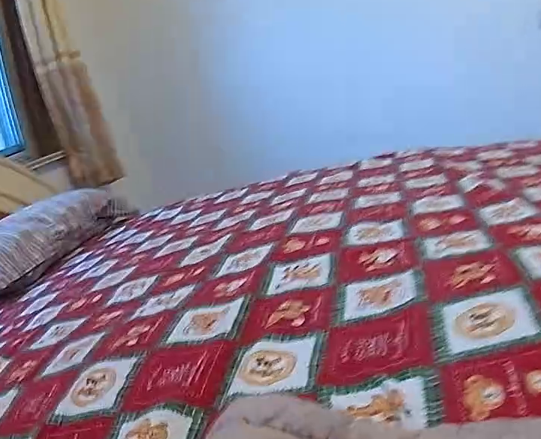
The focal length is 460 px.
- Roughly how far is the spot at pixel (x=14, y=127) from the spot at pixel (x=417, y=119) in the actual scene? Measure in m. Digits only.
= 1.714
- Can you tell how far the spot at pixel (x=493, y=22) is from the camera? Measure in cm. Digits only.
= 181.6
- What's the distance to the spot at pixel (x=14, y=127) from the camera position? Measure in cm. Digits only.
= 170.2
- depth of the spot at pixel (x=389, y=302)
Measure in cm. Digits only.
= 43.3
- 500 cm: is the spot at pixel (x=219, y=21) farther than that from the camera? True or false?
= false
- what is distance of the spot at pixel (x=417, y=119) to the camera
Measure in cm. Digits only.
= 199.7
